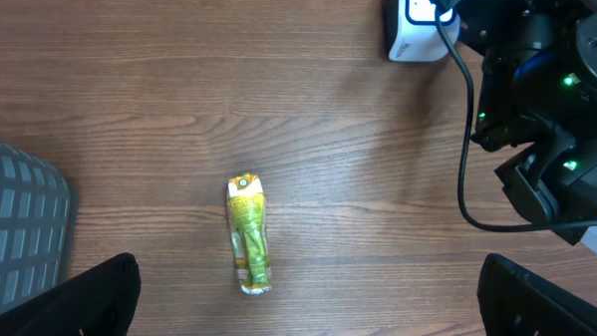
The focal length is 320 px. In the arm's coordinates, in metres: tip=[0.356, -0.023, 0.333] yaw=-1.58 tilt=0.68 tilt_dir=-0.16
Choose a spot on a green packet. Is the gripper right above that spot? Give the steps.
Green packet: pixel (245, 194)
Spot straight below the gripper: (271, 237)
Gap right in the image ≈ -0.032 m
Gap up in the image ≈ 0.051 m
Image right, in the arm's axes = (cos(yaw), sin(yaw)) = (cos(-1.58), sin(-1.58)) = (-0.009, -1.000)
Image up, in the arm's axes = (-sin(yaw), cos(yaw)) = (1.000, -0.009)
Move = gap right · image right + gap up · image up = -0.032 · (-0.009, -1.000) + 0.051 · (1.000, -0.009) = (0.051, 0.032) m
Goal = tip + move = (0.356, -0.023) + (0.051, 0.032) = (0.407, 0.009) m
Distance to move = √(0.051² + 0.032²) = 0.060 m
Lined up (within 0.02 m)? 0.060 ≥ 0.02, so no
